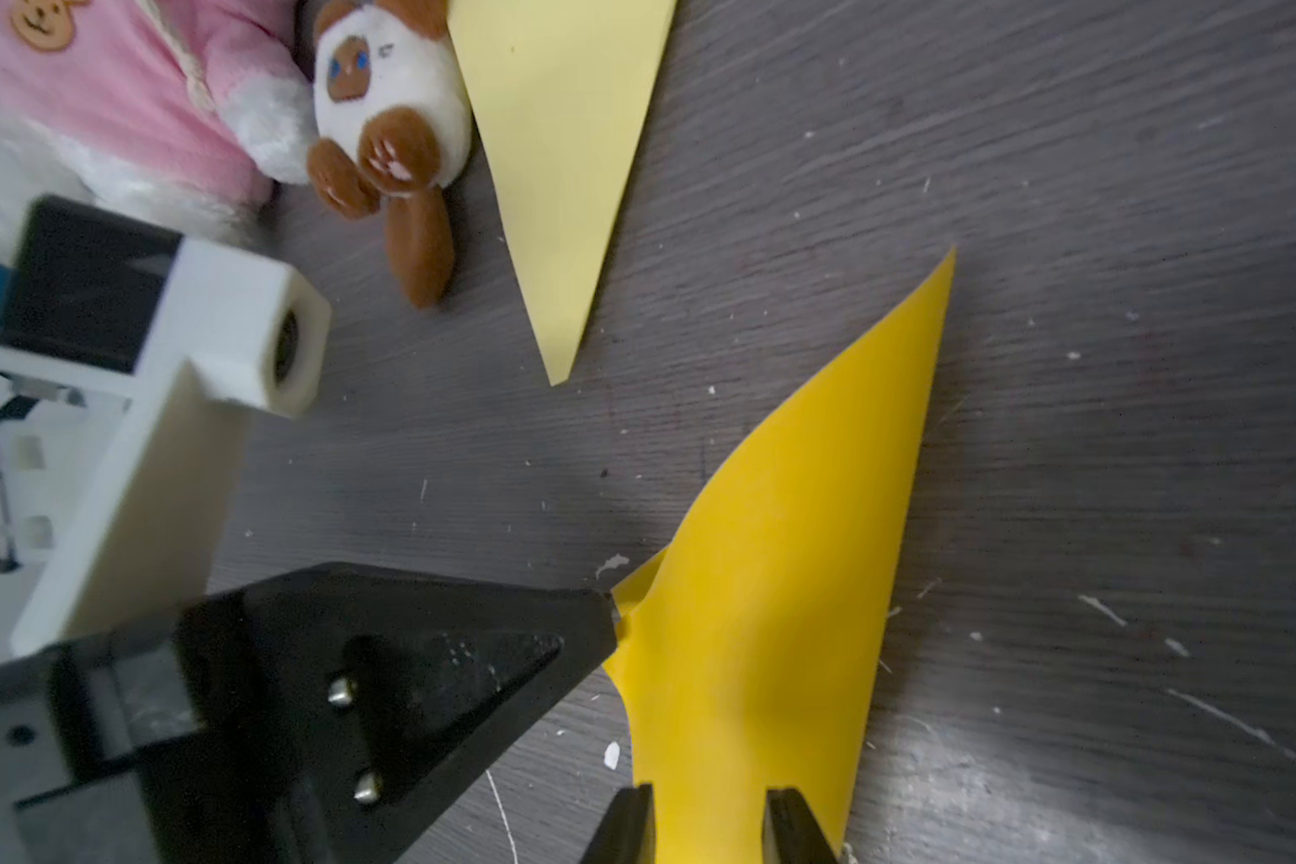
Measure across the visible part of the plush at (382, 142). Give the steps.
Actual size ≈ 6.0 cm
Endpoints: (320, 140), (470, 147)
Size in the image = √((470 − 320)² + (147 − 140)²) = 150 px
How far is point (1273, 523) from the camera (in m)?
0.104
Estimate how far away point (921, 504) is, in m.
0.138
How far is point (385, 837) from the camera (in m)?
0.124
